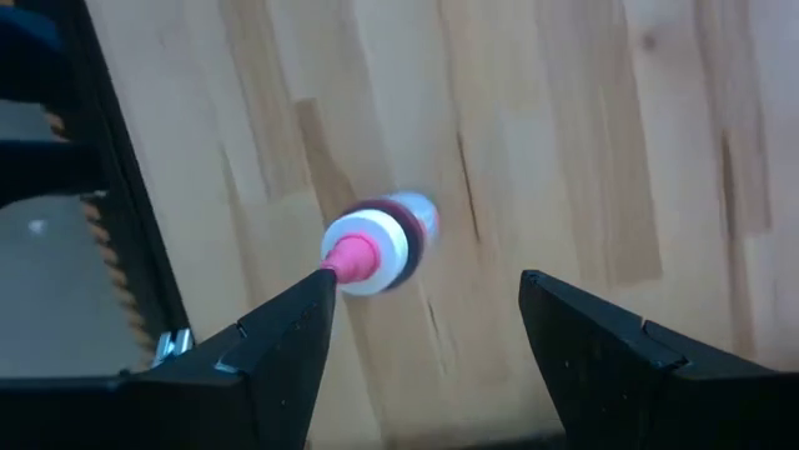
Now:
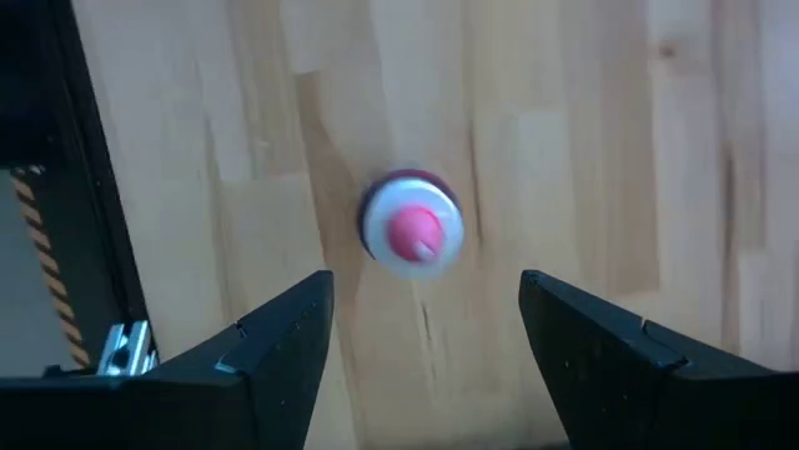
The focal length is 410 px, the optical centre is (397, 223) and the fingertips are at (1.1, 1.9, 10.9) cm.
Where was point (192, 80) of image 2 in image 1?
[207, 113]
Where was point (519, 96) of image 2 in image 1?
[503, 101]
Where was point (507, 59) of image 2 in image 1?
[488, 65]
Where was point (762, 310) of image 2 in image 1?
[774, 289]
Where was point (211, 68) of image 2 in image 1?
[222, 101]
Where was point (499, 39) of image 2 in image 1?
[480, 47]
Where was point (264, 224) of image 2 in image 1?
[279, 238]
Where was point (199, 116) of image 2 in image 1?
[215, 144]
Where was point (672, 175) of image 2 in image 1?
[665, 166]
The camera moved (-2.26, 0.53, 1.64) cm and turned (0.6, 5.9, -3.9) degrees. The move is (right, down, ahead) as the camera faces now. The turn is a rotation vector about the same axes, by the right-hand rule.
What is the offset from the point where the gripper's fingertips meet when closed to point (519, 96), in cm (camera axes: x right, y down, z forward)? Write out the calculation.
In image 1: (503, 101)
Lens distortion: small
Without the rotation = (503, 101) rotated by (-0.6, -5.9, 3.9) degrees = (466, 114)
Shift in x = 466 − 519 = -53 px
Pixels from centre = 466 − 397 = 69 px
Depth = (focal length × move right − pixels from centre × move ahead) ÷ shift = (410 × (-2.26) − 69 × 1.64) ÷ (-53) = (-926.6 − 113.16) ÷ (-53) = -1039.76 ÷ (-53) = 19.6 cm
Right of the camera = (x − centre x) × depth ÷ focal length = (519 − 397) × 19.6 ÷ 410 = 5.8 cm
Down from the camera = (y − centre y) × depth ÷ focal length = (96 − 223) × 19.6 ÷ 410 = -6.1 cm
From the fingertips = (right, down, depth) − fingertips = (5.8, -6.1, 19.6) − (1.1, 1.9, 10.9) = (4.7, -8.0, 8.7) cm
Between the fingers? no
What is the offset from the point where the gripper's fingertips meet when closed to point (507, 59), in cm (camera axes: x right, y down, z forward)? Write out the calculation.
In image 1: (488, 65)
Lens distortion: small
Without the rotation = (488, 65) rotated by (-0.6, -5.9, 3.9) degrees = (454, 78)
Shift in x = 454 − 507 = -53 px
Pixels from centre = 454 − 397 = 57 px
Depth = (focal length × move right − pixels from centre × move ahead) ÷ shift = (410 × (-2.26) − 57 × 1.64) ÷ (-53) = (-926.6 − 93.48) ÷ (-53) = -1020.08 ÷ (-53) = 19.2 cm
Right of the camera = (x − centre x) × depth ÷ focal length = (507 − 397) × 19.2 ÷ 410 = 5.2 cm
Down from the camera = (y − centre y) × depth ÷ focal length = (59 − 223) × 19.2 ÷ 410 = -7.7 cm
From the fingertips = (right, down, depth) − fingertips = (5.2, -7.7, 19.2) − (1.1, 1.9, 10.9) = (4.1, -9.6, 8.3) cm
Between the fingers? no
